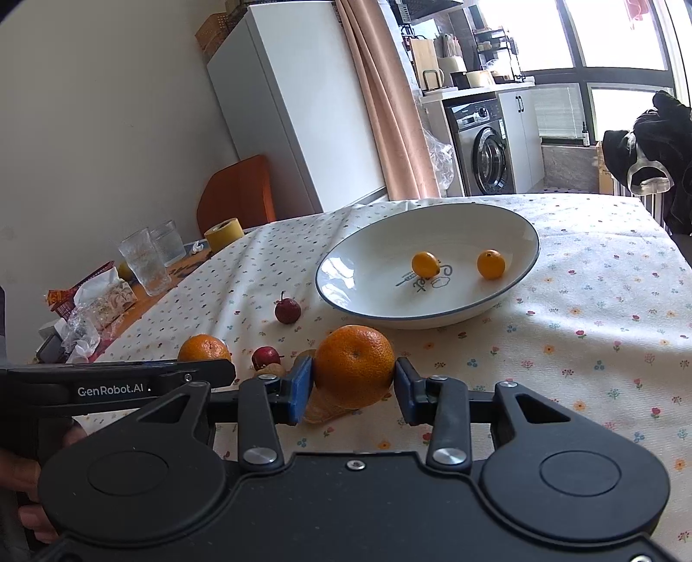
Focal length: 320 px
Input: Can you tell me which is farther away, the spot at pixel <430, 202> or the spot at pixel <506, 48>?
Output: spot at pixel <506, 48>
Input: Estimate depth: the spot at pixel <187, 359>. (in inches) Round it. Just the number.
Output: 8
Input: Is the separation between the spot at pixel <520, 257> and the camera under 20 in? Yes or no?
Output: yes
Input: i need the depth for the spot at pixel <218, 106>
(in inches) Round it. Just the number.
Output: 49
Input: How far does the spot at pixel <280, 16> lie from the point of view of this shot (inches)? Round it. Just the number.
Output: 32
